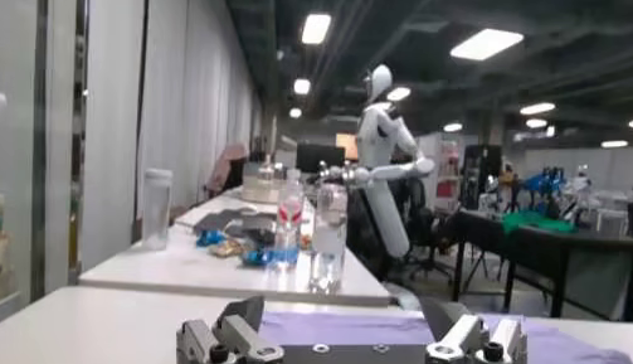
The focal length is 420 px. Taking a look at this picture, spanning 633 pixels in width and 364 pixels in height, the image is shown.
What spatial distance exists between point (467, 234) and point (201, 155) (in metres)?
3.451

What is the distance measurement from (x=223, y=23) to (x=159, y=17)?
2.838 metres

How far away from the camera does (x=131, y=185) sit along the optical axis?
9.781 feet

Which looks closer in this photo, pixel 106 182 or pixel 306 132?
pixel 106 182

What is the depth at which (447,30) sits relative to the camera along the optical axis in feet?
21.838

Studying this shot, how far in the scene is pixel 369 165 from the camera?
2.450m

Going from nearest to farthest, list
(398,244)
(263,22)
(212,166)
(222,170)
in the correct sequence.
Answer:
1. (398,244)
2. (222,170)
3. (212,166)
4. (263,22)

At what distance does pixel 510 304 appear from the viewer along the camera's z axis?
3.306m

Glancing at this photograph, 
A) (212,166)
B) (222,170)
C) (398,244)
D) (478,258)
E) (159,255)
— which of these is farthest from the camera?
(212,166)

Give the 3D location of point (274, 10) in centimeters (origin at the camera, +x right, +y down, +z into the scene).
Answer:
(-62.3, -255.0, 636.3)

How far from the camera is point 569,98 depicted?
23.362 ft

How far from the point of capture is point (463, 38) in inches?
265.24

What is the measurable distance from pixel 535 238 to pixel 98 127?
8.559 feet

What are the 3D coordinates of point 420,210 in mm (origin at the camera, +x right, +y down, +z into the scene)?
(1008, 283, 3998)

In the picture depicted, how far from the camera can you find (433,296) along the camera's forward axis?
3.042 metres

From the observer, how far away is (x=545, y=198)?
6031 mm

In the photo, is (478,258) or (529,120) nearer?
(478,258)

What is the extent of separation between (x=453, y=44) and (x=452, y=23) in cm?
88.7

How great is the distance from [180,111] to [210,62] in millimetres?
1407

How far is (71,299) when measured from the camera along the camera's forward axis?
0.630 metres

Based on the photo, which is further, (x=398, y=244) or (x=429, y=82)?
(x=429, y=82)

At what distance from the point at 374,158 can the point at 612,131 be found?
6430mm

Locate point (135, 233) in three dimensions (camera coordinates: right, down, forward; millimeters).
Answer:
(-1377, 394, 3129)
